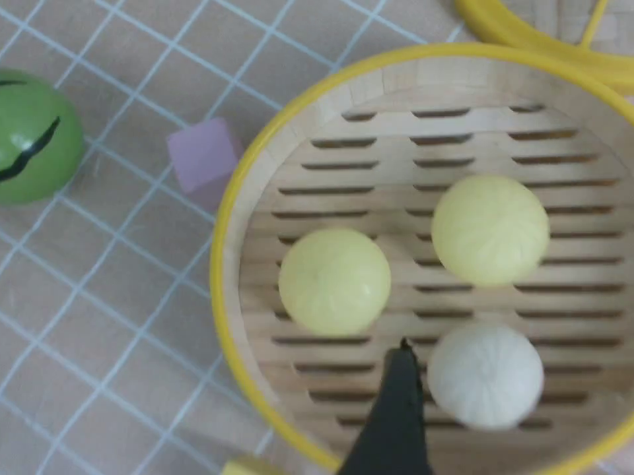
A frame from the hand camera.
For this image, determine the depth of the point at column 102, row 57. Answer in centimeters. 42.3cm.
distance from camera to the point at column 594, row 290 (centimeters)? 29.0cm.
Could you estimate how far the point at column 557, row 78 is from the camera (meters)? 0.276m.
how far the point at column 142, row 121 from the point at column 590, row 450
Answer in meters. 0.324m.
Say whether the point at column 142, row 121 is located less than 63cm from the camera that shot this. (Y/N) Y.
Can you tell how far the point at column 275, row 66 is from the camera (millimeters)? 388mm.
